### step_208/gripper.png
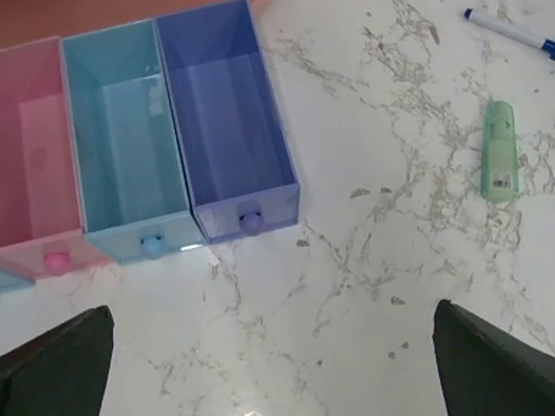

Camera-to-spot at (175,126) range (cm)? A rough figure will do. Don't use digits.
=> Forty-two centimetres.
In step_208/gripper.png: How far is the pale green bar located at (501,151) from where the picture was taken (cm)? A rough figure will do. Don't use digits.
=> Forty-five centimetres.
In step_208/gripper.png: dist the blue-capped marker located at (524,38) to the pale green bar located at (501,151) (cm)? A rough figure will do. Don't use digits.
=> Eleven centimetres.
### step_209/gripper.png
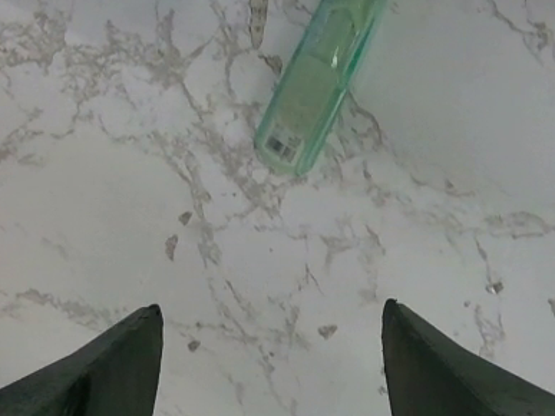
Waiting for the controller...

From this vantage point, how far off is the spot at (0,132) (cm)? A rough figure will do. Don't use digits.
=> Thirty-two centimetres.
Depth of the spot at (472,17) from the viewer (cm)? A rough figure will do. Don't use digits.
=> Twenty centimetres.
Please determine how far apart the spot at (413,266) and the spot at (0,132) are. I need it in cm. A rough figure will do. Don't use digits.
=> Twenty-four centimetres.
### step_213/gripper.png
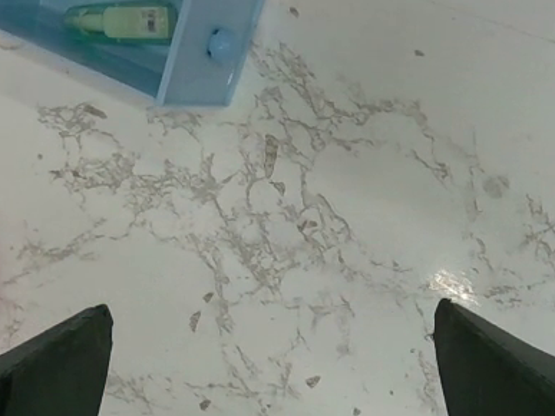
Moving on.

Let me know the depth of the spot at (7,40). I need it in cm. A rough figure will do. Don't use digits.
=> Forty-two centimetres.
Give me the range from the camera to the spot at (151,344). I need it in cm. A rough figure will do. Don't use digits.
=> Forty centimetres.
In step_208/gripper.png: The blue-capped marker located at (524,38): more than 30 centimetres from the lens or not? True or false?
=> True.
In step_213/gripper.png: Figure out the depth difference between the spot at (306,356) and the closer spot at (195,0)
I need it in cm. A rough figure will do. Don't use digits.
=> Eight centimetres.
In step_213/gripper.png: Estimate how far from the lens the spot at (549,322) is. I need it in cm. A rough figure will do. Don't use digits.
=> Thirty-one centimetres.
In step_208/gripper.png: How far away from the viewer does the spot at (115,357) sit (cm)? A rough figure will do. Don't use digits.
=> Forty-three centimetres.
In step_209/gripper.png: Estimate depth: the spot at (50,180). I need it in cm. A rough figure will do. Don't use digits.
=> Thirty-one centimetres.
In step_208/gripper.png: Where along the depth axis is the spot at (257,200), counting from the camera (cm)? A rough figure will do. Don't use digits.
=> Thirty-nine centimetres.
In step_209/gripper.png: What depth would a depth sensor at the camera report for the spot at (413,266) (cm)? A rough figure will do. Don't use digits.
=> Twenty-four centimetres.
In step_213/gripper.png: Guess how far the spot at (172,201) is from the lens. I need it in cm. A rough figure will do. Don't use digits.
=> Thirty-nine centimetres.
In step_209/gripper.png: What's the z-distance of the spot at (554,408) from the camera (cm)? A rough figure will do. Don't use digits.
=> Eight centimetres.
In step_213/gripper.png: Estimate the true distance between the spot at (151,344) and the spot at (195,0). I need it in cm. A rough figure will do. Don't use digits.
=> Twenty-four centimetres.
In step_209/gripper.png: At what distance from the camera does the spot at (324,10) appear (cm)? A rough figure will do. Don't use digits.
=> Twenty-one centimetres.
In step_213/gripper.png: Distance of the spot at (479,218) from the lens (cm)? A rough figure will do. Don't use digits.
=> Thirty-two centimetres.
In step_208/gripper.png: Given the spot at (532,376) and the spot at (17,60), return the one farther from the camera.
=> The spot at (17,60).
